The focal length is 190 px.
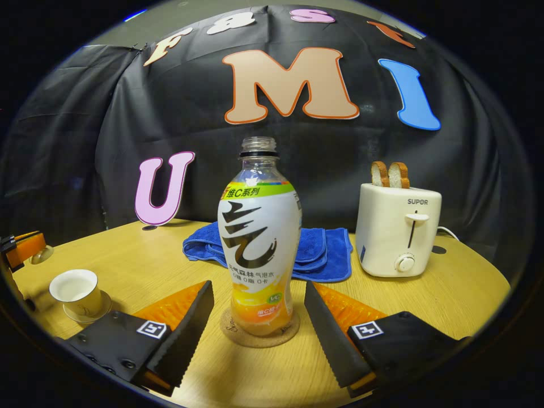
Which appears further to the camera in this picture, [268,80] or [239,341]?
[268,80]

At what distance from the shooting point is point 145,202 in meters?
0.592

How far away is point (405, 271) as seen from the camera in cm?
20.9

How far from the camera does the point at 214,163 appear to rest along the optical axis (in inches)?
21.73

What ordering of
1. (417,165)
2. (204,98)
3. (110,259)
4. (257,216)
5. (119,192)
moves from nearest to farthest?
1. (257,216)
2. (110,259)
3. (417,165)
4. (204,98)
5. (119,192)

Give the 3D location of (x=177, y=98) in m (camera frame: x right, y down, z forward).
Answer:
(-0.357, -0.470, 0.528)

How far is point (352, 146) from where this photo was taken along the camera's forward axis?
16.76 inches

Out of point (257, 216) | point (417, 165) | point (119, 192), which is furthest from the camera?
point (119, 192)

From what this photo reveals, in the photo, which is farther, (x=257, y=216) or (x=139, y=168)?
(x=139, y=168)

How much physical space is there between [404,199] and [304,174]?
30.1 centimetres

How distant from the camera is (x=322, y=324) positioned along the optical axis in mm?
89

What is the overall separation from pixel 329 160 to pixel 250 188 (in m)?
0.396

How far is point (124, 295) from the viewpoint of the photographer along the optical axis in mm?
177

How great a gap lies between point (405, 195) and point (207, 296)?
0.887ft

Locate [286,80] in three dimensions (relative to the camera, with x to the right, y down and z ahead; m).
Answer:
(0.047, -0.405, 0.414)

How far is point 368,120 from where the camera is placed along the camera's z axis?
0.392m

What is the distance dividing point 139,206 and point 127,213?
10.99 inches

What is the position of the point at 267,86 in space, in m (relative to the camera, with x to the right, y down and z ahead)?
(-0.007, -0.390, 0.432)

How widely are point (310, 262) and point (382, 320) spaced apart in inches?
9.54

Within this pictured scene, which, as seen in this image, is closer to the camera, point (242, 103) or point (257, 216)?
point (257, 216)

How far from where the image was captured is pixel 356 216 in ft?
1.526

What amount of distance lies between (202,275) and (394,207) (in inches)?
12.75

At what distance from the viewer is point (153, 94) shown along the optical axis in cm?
55.4
